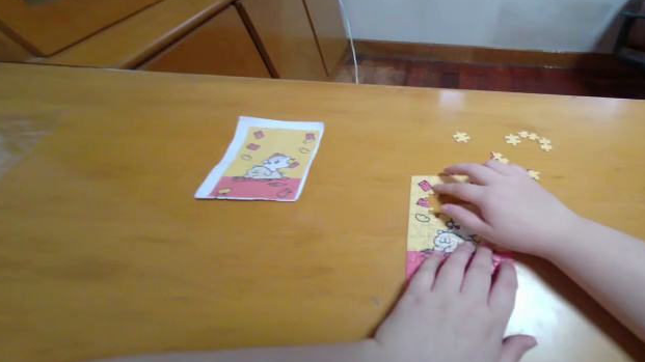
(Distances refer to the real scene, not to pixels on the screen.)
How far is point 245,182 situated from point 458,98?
0.33 meters

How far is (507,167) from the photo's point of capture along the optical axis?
297 millimetres

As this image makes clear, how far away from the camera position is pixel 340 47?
1.59 metres

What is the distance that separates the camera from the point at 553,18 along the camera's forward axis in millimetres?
1148

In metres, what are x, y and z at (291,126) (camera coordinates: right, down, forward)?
(-0.040, -0.098, 0.457)

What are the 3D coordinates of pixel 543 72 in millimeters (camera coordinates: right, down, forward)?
(1202, -795, 1457)

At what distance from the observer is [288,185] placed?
40.5 centimetres

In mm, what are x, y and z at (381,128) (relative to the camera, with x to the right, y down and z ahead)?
(76, -95, 433)

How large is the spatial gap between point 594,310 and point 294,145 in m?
0.38

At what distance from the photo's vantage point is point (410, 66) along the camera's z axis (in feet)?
5.44

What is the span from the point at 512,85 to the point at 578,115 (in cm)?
142.3

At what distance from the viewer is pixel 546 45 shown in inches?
50.59

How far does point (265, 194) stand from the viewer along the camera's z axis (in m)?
0.40

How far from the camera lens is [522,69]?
1512 mm

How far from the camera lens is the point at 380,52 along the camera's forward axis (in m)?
1.66

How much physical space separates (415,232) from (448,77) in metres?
1.61
